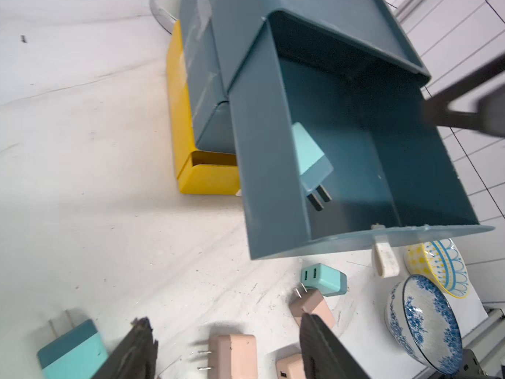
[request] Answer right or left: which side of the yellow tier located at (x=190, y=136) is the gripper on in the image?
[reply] right
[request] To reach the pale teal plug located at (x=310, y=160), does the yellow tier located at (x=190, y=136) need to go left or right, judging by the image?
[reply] right
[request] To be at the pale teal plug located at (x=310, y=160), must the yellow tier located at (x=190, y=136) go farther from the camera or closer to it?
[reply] closer
